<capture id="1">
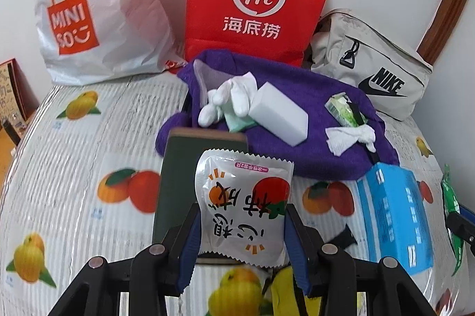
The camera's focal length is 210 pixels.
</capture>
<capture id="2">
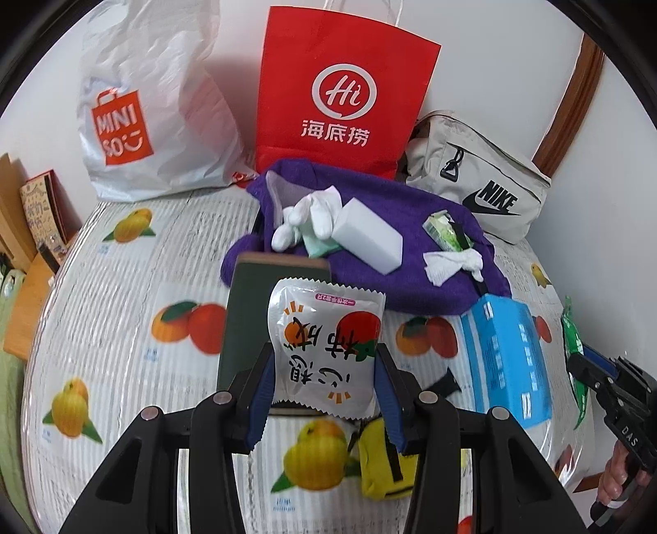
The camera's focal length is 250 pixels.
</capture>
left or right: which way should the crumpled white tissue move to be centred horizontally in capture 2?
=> Left.
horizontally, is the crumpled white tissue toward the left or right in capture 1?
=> Right.
